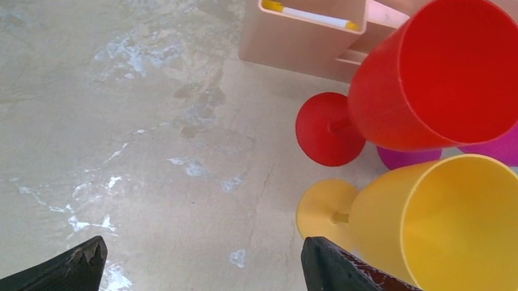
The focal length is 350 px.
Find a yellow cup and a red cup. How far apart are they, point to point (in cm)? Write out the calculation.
Yellow cup: pixel (444, 228), depth ≈ 24.1 cm
Red cup: pixel (441, 87), depth ≈ 23.4 cm
Offset in the image plane ≈ 9.6 cm
Depth offset = 24.1 - 23.4 = 0.7 cm
Distance = √(offset in the image plane² + depth offset²) = √(9.6² + 0.7²) = 9.6 cm
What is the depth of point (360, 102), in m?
0.221
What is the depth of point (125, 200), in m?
0.316
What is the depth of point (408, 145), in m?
0.208
